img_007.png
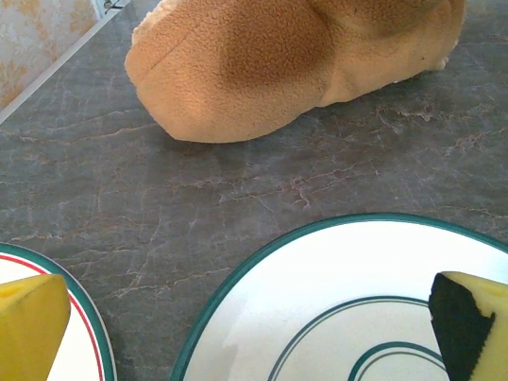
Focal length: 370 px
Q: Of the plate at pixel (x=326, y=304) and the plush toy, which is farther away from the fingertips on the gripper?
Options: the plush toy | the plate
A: the plush toy
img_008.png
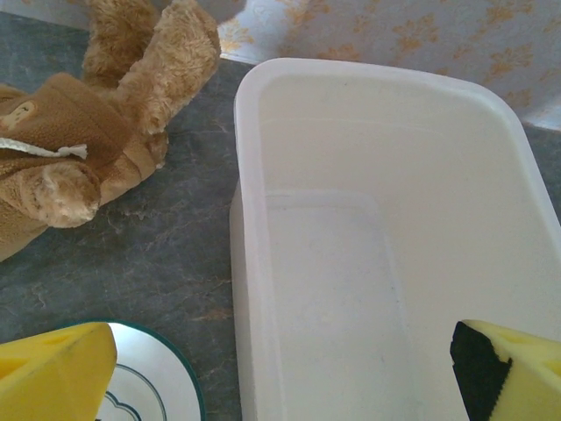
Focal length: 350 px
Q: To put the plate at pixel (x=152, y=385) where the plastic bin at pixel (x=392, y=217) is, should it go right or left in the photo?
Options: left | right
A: right
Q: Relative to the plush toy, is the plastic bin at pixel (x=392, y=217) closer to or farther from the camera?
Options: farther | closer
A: farther
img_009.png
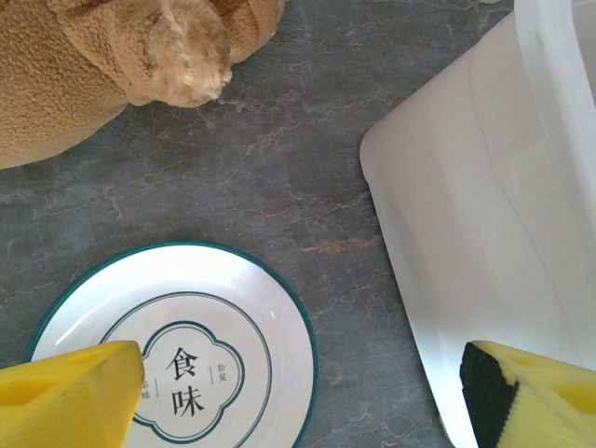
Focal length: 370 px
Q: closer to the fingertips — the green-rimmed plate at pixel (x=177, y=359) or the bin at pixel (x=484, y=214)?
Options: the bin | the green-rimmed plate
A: the bin
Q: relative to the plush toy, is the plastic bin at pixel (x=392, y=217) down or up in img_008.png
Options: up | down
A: down
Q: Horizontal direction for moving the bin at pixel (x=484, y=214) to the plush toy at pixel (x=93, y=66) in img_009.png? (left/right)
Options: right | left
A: left
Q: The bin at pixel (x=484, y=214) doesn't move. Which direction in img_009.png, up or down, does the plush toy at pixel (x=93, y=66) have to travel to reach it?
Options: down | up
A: down
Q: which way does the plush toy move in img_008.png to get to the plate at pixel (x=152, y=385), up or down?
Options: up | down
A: down
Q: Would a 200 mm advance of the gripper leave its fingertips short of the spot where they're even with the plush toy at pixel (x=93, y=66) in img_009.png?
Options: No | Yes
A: No
